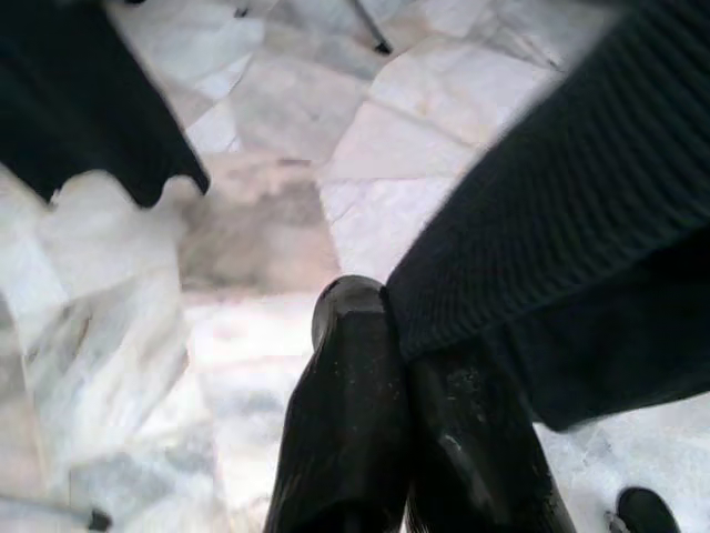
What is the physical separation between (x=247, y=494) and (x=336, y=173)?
59.1 cm

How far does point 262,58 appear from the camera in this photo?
1046 millimetres

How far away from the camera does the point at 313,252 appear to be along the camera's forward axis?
2.761 ft

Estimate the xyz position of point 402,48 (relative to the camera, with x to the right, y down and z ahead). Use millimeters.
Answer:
(95, -484, 1004)

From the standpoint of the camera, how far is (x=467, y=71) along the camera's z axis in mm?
956

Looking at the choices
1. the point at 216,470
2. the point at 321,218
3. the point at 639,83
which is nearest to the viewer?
the point at 639,83

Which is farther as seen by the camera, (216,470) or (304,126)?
(304,126)

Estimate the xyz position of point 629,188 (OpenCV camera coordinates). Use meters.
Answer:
(0.038, -0.011, 0.063)

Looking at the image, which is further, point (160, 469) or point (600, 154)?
point (160, 469)

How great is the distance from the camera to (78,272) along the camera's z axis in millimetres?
886

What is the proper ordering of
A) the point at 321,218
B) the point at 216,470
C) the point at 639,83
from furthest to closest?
the point at 321,218 → the point at 216,470 → the point at 639,83

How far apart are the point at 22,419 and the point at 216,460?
380mm

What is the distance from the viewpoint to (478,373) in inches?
2.39

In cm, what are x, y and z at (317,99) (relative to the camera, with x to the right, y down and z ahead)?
(-9.1, -35.9, 97.7)

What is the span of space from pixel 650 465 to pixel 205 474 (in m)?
0.67

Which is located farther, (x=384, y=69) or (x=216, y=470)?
(x=384, y=69)

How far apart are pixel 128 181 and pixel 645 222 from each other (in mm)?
832

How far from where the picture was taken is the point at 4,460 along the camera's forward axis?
774mm

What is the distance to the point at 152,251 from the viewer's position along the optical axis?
883 millimetres

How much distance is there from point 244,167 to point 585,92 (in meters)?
0.92

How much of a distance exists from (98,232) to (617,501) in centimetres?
102.4

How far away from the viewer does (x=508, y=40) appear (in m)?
0.97

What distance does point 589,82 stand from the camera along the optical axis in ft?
0.23
